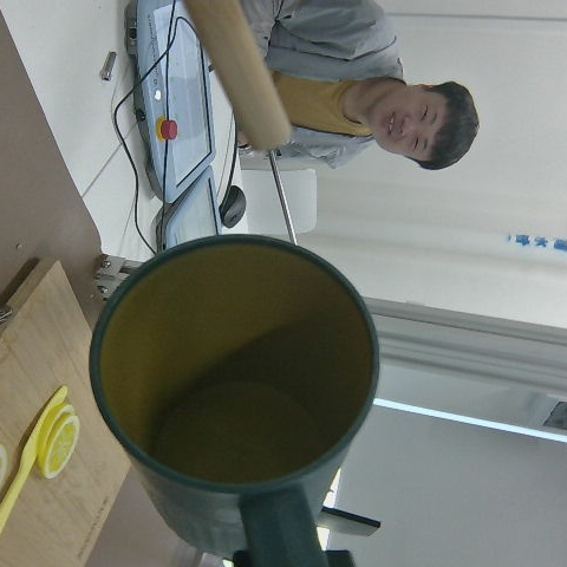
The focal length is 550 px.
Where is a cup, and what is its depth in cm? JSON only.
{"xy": [235, 349], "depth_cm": 21.5}
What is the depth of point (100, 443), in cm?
59.3
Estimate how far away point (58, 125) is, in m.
0.63
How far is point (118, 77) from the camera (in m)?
0.74
